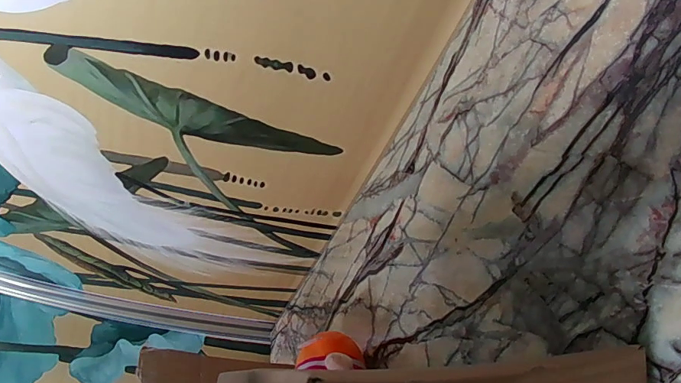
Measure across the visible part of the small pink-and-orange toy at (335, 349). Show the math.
True size ≈ 6.1 cm
Opposite edges: (299, 351), (361, 349)
Size in pixels = √((361 − 299)² + (351 − 349)²) = 62 px
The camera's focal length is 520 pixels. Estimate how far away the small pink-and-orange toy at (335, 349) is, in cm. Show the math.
Distance from the camera = focal length × true size / size in pixels = 520 × 6.1 / 62 = 51.2 cm
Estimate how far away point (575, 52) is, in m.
0.292
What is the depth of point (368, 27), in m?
0.492
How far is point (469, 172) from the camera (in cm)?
39.6
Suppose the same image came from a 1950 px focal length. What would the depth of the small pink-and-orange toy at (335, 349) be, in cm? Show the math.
Distance from the camera = focal length × true size / size in pixels = 1950 × 6.1 / 62 = 191.9 cm
